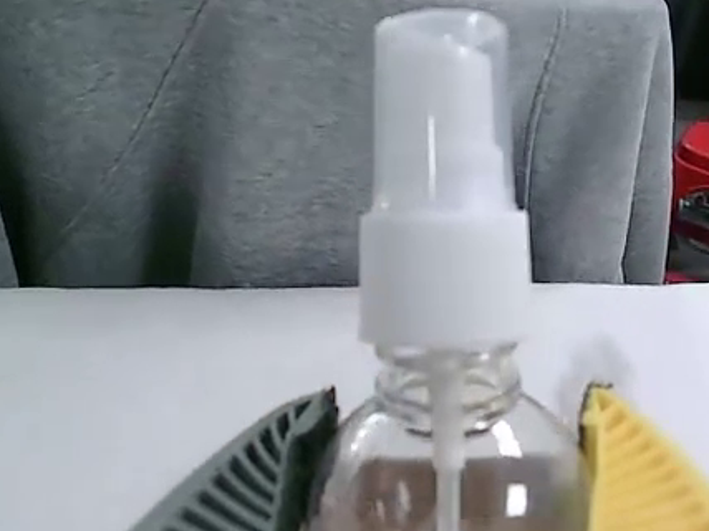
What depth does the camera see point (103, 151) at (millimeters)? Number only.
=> 474
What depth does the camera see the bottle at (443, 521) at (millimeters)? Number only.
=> 98
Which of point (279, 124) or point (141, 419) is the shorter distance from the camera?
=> point (141, 419)
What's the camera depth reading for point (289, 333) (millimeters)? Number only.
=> 456
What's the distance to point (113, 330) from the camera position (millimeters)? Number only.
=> 446
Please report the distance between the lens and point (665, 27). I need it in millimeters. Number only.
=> 461
